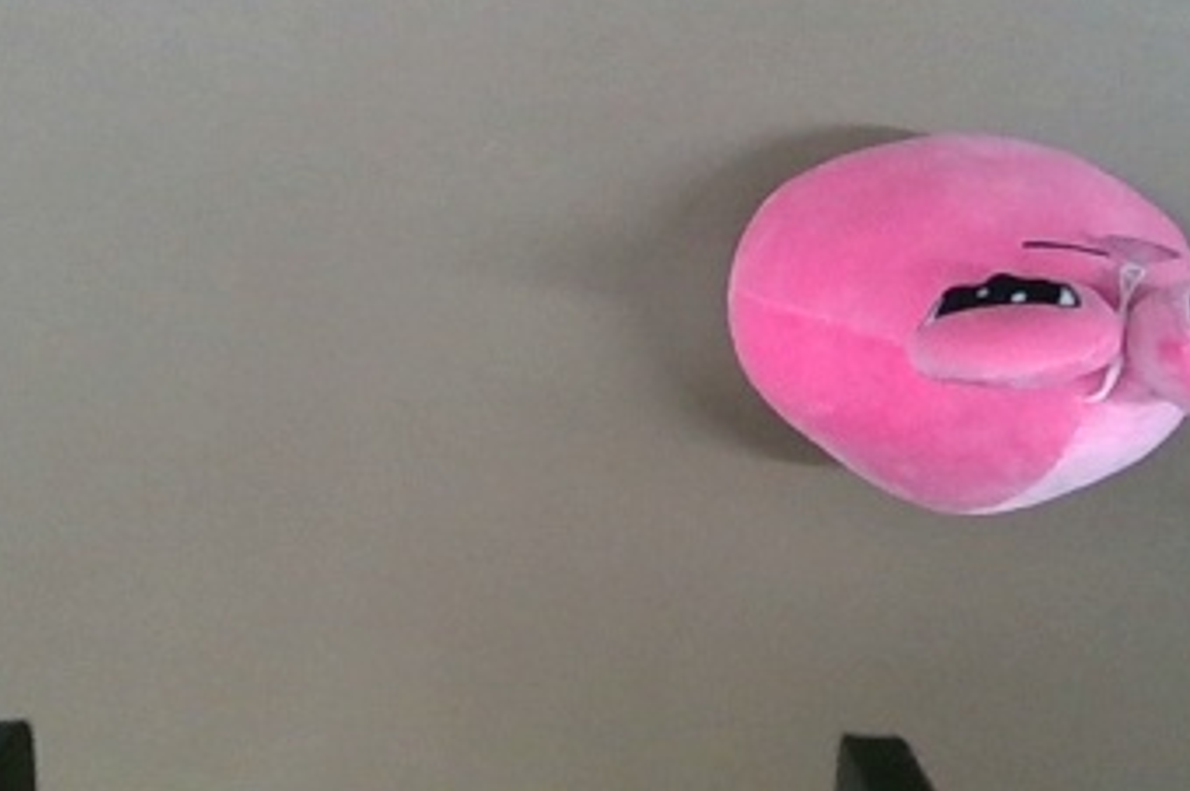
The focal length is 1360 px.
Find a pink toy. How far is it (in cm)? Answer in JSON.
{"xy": [967, 309], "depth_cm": 43.3}
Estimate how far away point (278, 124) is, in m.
0.587
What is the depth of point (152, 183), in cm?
59.6
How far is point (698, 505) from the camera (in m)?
0.620
